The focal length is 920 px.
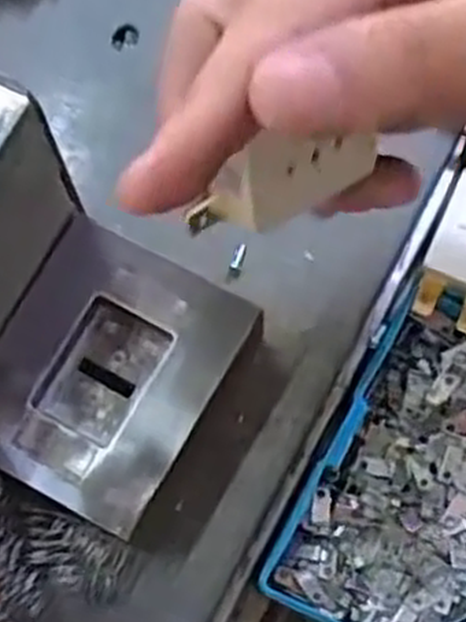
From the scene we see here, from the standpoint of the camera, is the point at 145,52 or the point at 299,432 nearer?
the point at 299,432

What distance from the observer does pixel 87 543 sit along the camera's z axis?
0.268 metres

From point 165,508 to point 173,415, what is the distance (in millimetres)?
35

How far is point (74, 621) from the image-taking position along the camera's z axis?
0.894ft

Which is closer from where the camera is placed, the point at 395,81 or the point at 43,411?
the point at 395,81

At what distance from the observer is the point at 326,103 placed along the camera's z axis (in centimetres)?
18.3

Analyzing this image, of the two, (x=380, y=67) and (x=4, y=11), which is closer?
(x=380, y=67)

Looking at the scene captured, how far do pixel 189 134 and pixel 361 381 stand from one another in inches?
5.50

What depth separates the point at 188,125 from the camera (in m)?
0.187

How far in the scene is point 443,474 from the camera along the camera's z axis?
1.014ft

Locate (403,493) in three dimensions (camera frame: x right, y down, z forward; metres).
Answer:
(0.058, 0.062, 0.307)

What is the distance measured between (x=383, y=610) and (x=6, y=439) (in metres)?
0.132

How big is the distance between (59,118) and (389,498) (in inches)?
6.81

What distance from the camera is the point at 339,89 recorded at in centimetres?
18.2

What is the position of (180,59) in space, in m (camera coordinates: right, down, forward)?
(-0.012, -0.057, 0.225)

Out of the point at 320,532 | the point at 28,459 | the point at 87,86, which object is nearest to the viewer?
the point at 28,459

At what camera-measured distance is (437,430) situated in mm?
314

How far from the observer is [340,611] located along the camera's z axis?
289mm

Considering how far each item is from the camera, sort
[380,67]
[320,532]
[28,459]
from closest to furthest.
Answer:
[380,67] → [28,459] → [320,532]

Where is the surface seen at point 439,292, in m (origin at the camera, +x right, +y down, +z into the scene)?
(0.068, -0.005, 0.310)

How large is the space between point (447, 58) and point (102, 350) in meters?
0.146

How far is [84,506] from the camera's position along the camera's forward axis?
0.261m

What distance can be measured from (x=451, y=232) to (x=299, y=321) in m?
0.057
